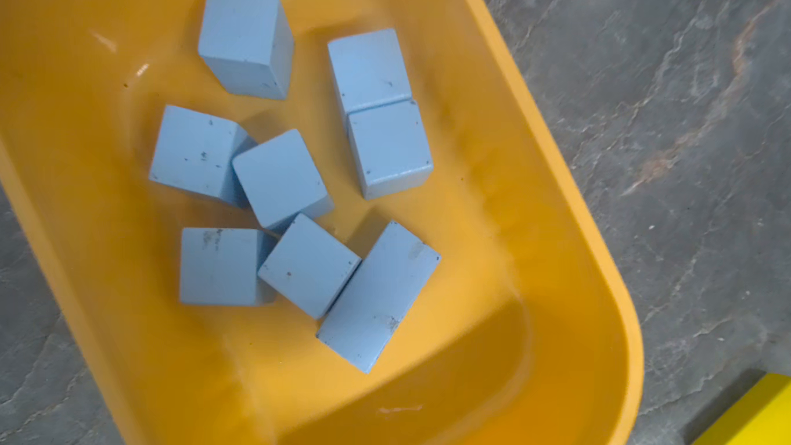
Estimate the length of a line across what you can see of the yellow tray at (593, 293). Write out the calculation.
Actual size ≈ 17.0 cm
Edges: (65, 318), (531, 96)
Size in pixels = √((531 - 65)² + (318 - 96)²) = 516 px
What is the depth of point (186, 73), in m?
0.187
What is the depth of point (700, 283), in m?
0.207
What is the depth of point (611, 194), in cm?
20.6
